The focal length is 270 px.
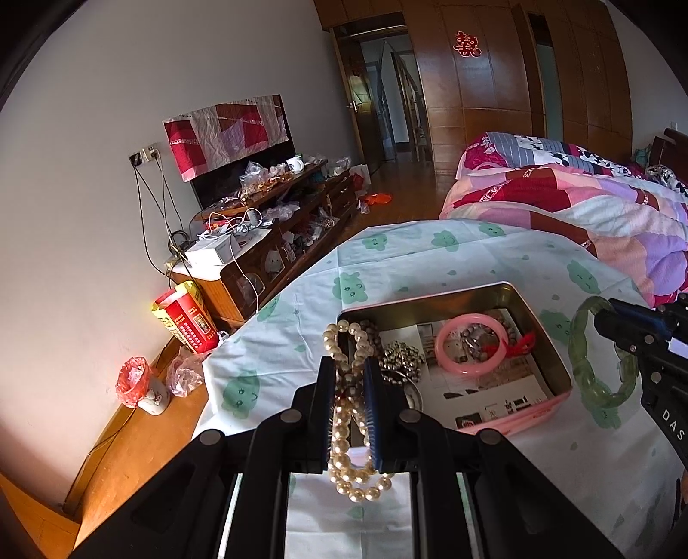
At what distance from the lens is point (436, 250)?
403 mm

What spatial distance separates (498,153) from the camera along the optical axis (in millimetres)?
1010

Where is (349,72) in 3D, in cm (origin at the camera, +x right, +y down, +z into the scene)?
(3.3, -268.5, 232.5)

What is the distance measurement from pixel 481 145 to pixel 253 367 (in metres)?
1.609

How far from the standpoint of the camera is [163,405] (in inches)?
37.61

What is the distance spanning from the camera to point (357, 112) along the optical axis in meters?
2.677

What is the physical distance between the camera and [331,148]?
7.754 feet

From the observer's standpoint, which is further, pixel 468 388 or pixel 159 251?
pixel 159 251

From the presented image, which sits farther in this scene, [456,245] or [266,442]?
[456,245]

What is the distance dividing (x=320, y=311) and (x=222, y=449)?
0.958 ft

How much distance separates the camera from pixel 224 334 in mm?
1243

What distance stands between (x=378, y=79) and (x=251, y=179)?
11.907 feet

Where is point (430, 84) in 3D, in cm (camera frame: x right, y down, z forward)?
(91.8, -231.8, 209.0)

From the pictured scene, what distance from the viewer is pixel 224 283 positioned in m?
1.046

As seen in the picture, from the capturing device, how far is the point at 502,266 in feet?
1.133

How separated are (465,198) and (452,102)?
227.8 cm
